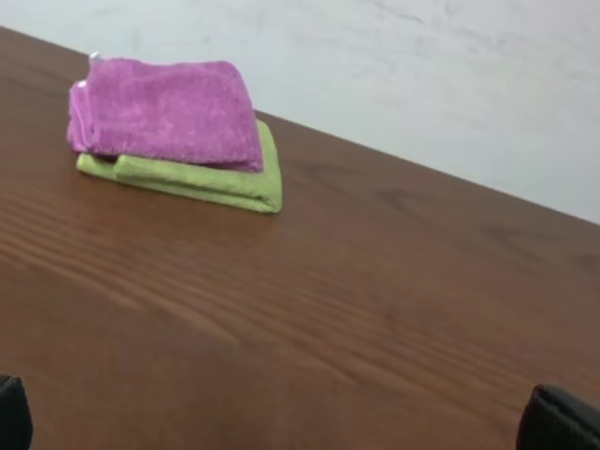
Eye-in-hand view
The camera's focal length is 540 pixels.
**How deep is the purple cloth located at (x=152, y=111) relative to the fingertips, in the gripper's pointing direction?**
Approx. 36.3 cm.

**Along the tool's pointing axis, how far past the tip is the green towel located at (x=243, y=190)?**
Approx. 33.5 cm.

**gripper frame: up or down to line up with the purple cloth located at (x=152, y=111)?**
Down.

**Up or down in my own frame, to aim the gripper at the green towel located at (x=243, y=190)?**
Down.

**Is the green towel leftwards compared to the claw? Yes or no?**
Yes.

